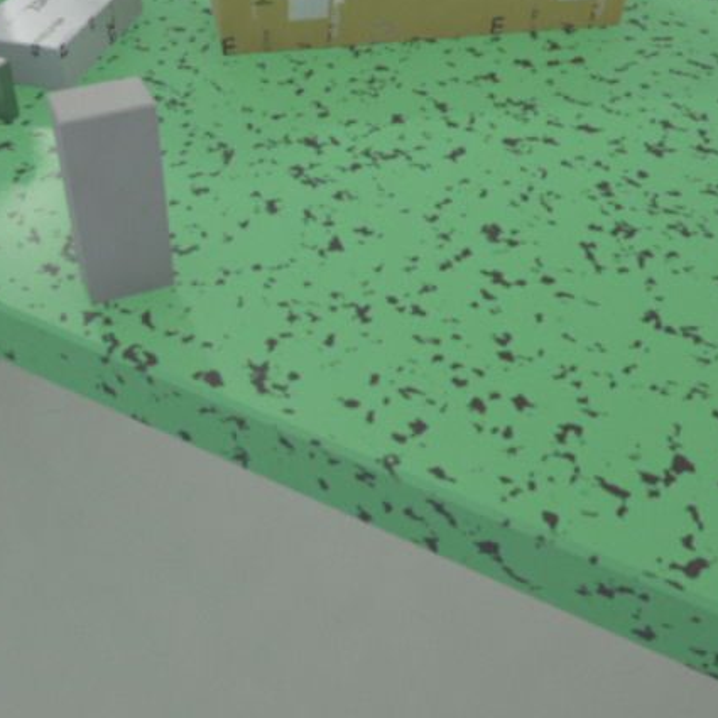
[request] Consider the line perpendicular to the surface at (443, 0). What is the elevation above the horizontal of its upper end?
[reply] About 0 degrees.
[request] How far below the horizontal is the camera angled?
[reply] About 45 degrees.
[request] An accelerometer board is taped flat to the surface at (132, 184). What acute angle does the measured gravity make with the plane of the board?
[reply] About 0 degrees.
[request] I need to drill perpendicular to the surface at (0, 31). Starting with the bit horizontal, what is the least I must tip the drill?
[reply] About 88 degrees.
